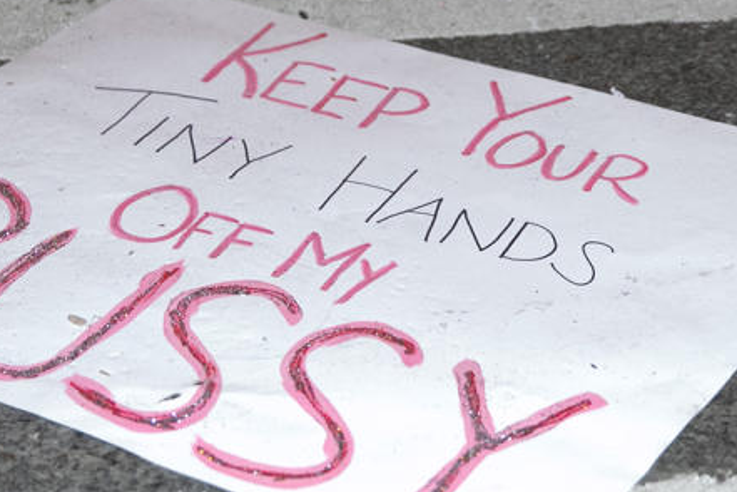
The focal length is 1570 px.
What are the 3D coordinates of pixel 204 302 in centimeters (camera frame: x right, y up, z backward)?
(-20, -7, -191)

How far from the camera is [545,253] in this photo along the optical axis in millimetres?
1990

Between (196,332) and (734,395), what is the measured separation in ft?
2.04

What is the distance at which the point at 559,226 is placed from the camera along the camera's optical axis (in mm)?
2043

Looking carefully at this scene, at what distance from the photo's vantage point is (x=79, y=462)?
170cm

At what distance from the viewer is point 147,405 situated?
1759 millimetres

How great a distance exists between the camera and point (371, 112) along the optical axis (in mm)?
2294

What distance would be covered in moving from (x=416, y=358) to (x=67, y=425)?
40 centimetres

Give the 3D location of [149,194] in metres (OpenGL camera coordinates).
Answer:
(-0.29, 0.07, -2.11)

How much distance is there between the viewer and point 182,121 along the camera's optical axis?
2.27 m

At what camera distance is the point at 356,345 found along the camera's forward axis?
1.84 m

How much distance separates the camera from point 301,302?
1908 mm

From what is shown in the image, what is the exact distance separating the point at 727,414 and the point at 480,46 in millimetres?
913

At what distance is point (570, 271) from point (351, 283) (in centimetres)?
27

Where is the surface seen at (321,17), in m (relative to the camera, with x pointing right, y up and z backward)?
(-0.08, 0.37, -2.57)

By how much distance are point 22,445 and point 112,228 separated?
0.41m

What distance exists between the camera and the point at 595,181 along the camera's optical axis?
2.13 m
